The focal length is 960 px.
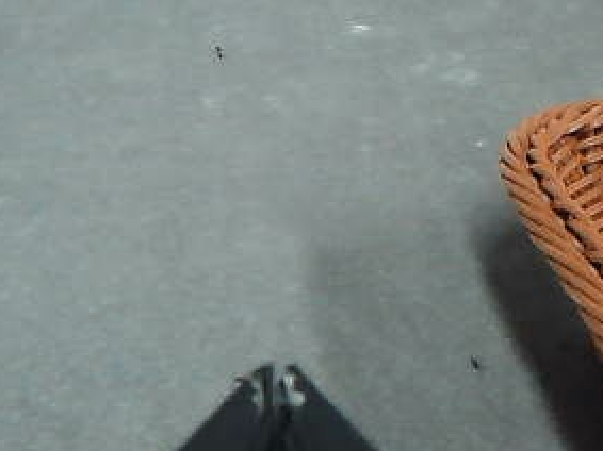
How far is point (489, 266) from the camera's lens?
0.34 m

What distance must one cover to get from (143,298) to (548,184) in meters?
0.15

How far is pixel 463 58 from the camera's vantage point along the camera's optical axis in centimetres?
48.5

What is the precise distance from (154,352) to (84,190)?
11.2 centimetres

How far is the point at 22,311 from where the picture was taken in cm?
34.0

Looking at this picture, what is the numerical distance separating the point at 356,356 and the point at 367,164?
0.385 ft

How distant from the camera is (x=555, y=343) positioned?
0.31m

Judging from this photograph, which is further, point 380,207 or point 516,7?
point 516,7

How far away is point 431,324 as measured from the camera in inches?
12.69

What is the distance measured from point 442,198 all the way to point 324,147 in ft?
0.21

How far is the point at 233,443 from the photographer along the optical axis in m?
0.11

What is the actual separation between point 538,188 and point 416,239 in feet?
0.33

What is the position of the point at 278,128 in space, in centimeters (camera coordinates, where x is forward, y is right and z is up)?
(43.8, -1.1, 4.4)

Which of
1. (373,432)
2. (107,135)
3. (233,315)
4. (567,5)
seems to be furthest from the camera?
(567,5)

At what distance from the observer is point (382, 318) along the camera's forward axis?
32.6 cm

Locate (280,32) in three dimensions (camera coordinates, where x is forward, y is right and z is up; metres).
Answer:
(0.527, -0.012, 0.106)

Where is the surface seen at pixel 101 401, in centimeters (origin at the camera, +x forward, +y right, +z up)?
(30.2, -6.3, -5.5)

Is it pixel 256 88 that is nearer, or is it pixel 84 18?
pixel 256 88

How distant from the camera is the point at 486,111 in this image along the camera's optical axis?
43.9 cm

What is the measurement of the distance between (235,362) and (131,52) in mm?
258

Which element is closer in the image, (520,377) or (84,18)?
(520,377)

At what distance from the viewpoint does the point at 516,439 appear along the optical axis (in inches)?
10.99

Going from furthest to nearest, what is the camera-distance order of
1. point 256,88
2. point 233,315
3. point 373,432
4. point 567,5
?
point 567,5
point 256,88
point 233,315
point 373,432
